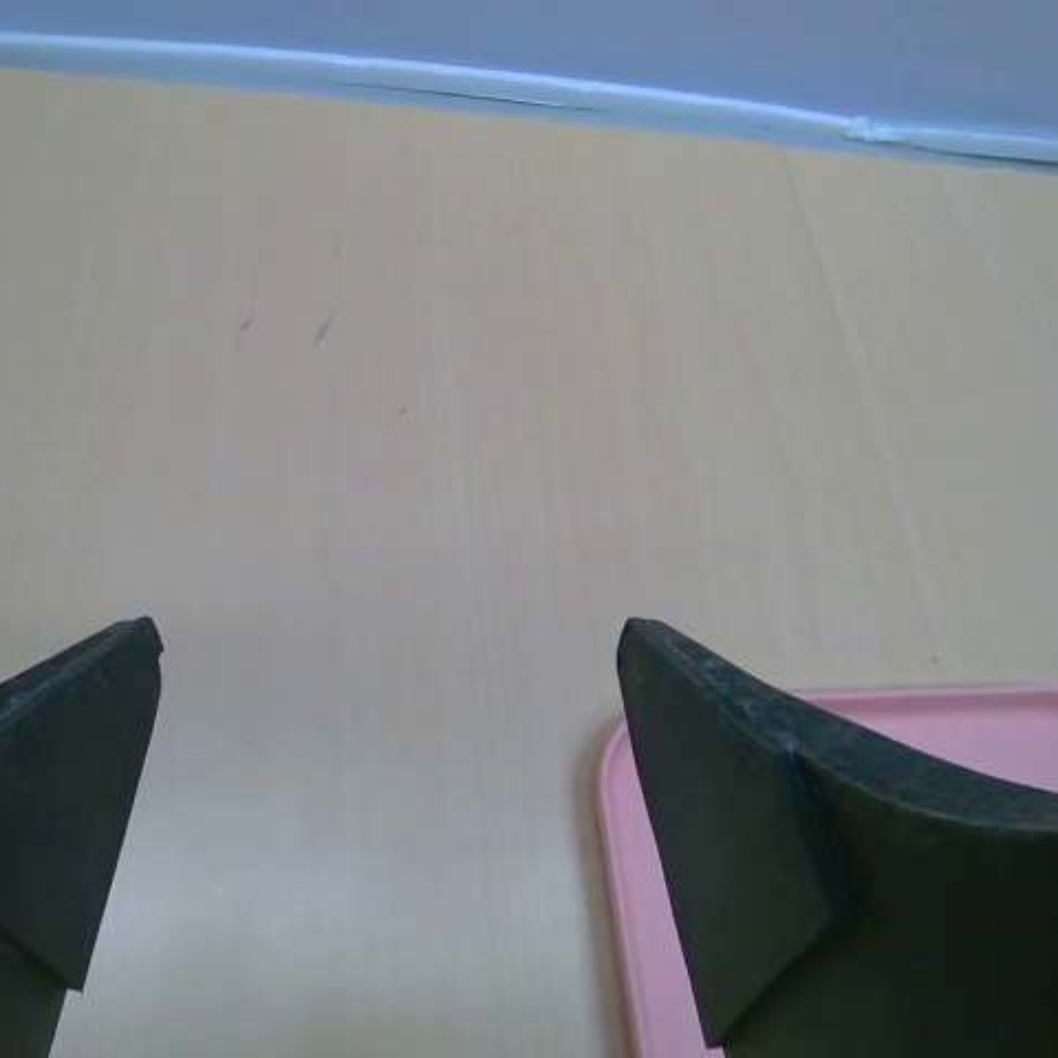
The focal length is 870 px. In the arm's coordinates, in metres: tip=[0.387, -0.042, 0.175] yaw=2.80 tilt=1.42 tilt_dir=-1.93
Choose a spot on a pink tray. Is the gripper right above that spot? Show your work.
Pink tray: at (1041, 737)
Going straight down, the gripper lands at: (352, 831)
Offset right in the picture ≈ 0.262 m
Offset up in the picture ≈ 0.038 m
Picture right, in the arm's axes = (cos(yaw), sin(yaw)) = (cos(2.80), sin(2.80)) = (-0.942, 0.335)
Picture up, in the arm's axes = (-sin(yaw), cos(yaw)) = (-0.335, -0.942)
Move = offset right · picture right + offset up · picture up = 0.262 · (-0.942, 0.335) + 0.038 · (-0.335, -0.942) = (-0.260, 0.052) m
New position = tip + move = (0.387, -0.042) + (-0.260, 0.052) = (0.127, 0.010) m
Length of the move = √((-0.260)² + 0.052²) = 0.265 m
Lined up (within 0.02 m)? 0.265 ≥ 0.02, so no
